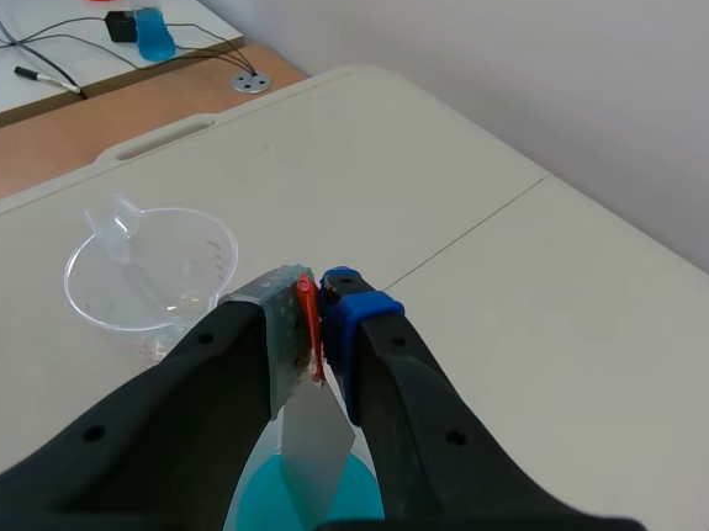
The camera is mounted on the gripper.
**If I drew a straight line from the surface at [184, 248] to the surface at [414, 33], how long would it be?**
542 mm

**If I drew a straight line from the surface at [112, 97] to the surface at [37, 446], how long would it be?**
755 mm

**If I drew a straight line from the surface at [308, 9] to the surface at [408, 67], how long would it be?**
245 mm

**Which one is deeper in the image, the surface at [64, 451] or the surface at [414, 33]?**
the surface at [414, 33]

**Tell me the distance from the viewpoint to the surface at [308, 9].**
852 mm

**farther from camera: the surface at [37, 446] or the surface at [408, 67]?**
the surface at [408, 67]

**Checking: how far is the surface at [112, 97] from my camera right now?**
873 mm

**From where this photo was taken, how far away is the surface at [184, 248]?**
320 mm

